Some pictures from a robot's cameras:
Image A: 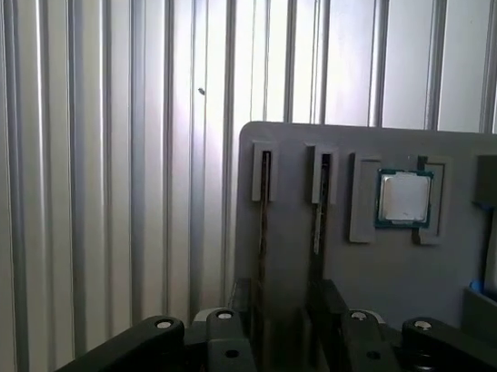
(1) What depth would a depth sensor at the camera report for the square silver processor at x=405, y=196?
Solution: Approximately 0.226 meters.
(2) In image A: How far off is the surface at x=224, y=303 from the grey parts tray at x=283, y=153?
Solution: Approximately 0.111 meters.
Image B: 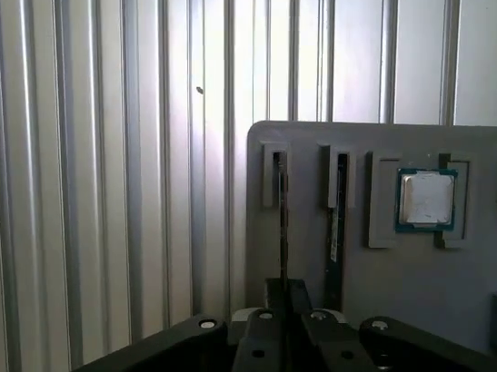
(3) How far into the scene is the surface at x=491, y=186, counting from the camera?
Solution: Approximately 0.218 meters.
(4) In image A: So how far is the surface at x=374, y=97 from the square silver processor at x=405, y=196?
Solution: Approximately 0.069 meters.
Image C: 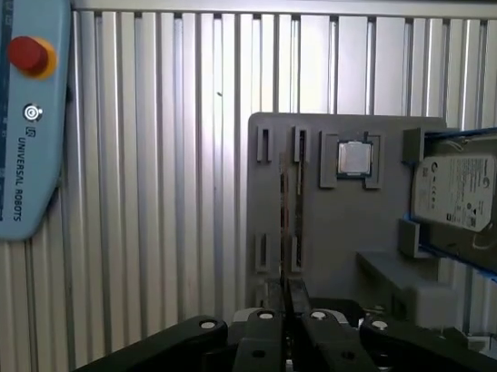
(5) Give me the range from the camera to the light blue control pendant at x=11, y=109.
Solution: Approximately 0.338 meters.
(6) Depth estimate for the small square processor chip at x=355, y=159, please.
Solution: Approximately 0.356 meters.
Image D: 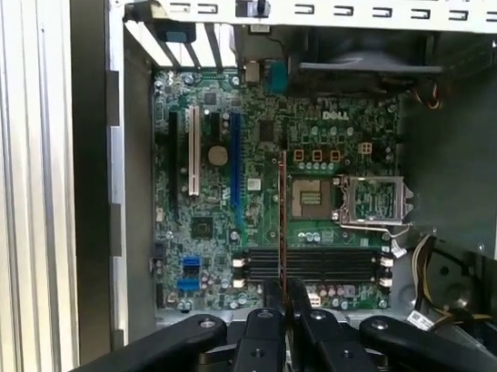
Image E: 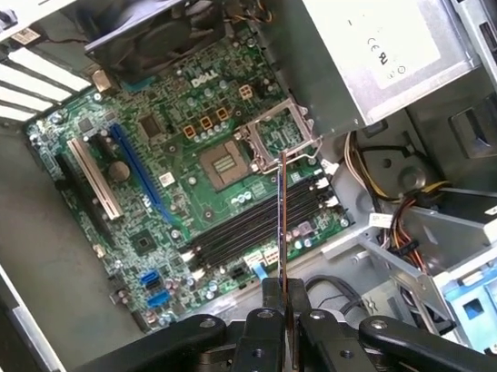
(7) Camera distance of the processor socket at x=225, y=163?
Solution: Approximately 0.363 meters.
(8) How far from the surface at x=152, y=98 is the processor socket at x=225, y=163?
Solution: Approximately 0.097 meters.
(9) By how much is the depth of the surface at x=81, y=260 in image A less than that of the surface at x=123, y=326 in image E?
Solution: 0.101 meters.
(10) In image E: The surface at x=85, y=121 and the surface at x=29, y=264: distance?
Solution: Approximately 0.149 meters.
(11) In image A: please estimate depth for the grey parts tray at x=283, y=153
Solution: Approximately 0.233 meters.
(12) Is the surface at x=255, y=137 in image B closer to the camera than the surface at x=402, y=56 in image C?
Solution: Yes.
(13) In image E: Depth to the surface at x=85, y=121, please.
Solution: Approximately 0.358 meters.
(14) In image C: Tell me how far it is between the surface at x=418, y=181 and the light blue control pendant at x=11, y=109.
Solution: Approximately 0.395 meters.
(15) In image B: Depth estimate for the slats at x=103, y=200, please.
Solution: Approximately 0.225 meters.
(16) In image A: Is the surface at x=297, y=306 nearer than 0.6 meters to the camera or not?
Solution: Yes.
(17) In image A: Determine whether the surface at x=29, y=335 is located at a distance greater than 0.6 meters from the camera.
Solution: No.
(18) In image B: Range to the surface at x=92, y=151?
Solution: Approximately 0.223 meters.
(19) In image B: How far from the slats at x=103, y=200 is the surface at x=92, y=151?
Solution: Approximately 0.031 meters.
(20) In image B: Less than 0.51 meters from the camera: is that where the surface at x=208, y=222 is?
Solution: Yes.
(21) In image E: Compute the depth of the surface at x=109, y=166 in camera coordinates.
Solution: Approximately 0.359 meters.
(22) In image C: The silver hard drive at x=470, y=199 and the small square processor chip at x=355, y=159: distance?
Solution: Approximately 0.112 meters.
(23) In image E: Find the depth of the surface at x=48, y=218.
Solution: Approximately 0.330 meters.
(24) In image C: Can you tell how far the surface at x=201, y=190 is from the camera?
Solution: Approximately 0.376 meters.
